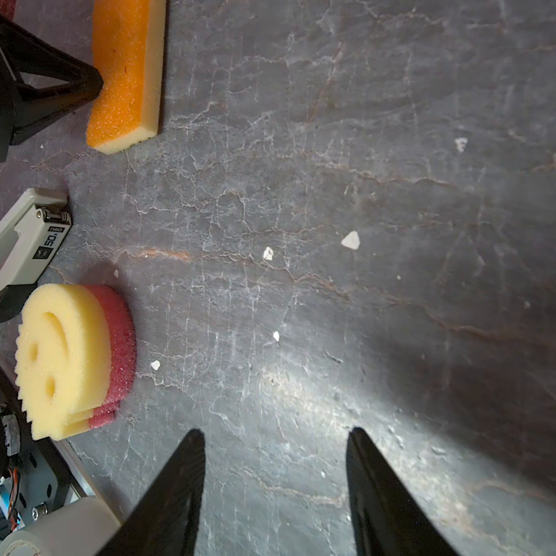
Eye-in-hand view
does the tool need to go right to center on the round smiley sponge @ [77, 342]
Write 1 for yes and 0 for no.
0
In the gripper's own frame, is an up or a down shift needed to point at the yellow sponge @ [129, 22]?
To aim directly at the yellow sponge @ [129, 22], the end effector must shift, in its own frame, up.
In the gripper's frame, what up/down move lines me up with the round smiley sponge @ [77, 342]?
In the end effector's frame, the vertical correction needed to align with the round smiley sponge @ [77, 342] is 1.7 in down.
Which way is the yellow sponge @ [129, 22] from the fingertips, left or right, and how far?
For the yellow sponge @ [129, 22]: 4.2 in to the left.
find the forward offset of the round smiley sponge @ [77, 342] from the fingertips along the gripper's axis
The round smiley sponge @ [77, 342] is 4.1 in ahead.
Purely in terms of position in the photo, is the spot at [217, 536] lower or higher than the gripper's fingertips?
In the photo, the spot at [217, 536] appears lower than the gripper's fingertips.
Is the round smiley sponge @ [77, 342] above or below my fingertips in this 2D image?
In the 2D image, the round smiley sponge @ [77, 342] is above the fingertips.
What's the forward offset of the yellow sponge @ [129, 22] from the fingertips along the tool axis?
About 8.6 in, forward only.
